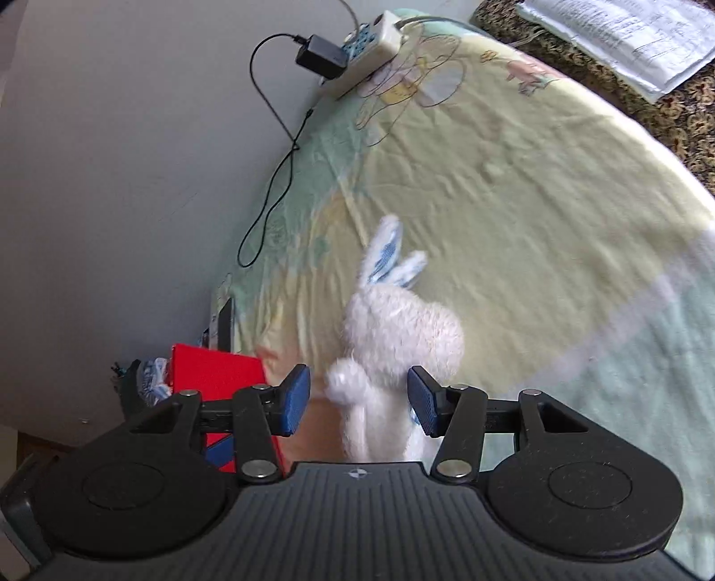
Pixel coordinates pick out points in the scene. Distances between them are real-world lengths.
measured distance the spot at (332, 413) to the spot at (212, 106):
53.6 cm
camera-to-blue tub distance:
not in the image
